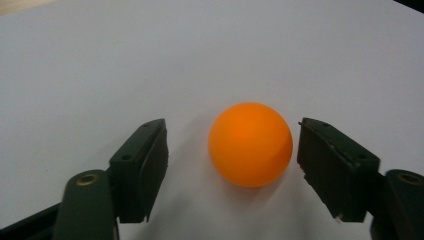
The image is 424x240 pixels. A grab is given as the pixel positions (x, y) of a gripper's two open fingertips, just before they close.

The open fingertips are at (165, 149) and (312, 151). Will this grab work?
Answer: Yes

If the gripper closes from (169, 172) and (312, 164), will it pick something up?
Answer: Yes

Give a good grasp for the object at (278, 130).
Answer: [[192, 129], [298, 187]]

